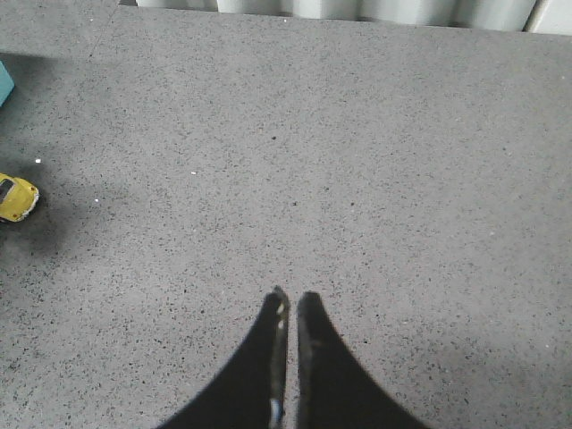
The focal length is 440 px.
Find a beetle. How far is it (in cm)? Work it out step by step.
Position in the image: (16, 199)
Endpoints: (20, 178), (20, 221)
Apparent size = 221 − 178 = 43 px
True size ≈ 4.4 cm
Depth = focal length × true size / apparent size = 440 × 4.4 / 43 = 45.0 cm
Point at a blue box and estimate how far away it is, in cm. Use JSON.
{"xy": [4, 82], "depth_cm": 54.2}
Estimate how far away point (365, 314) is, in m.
0.40
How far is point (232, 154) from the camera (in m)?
0.49
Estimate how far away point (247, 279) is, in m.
0.42
